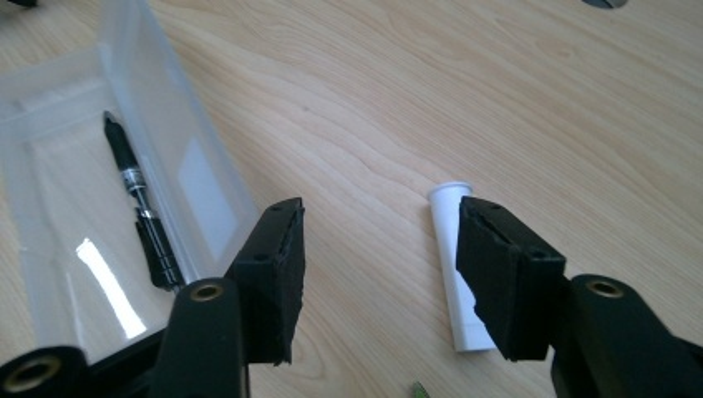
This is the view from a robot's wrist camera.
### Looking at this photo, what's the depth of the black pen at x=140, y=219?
Approximately 0.206 m.

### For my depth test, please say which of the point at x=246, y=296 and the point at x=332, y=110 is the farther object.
The point at x=332, y=110.

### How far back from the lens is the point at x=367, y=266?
Approximately 0.207 m.

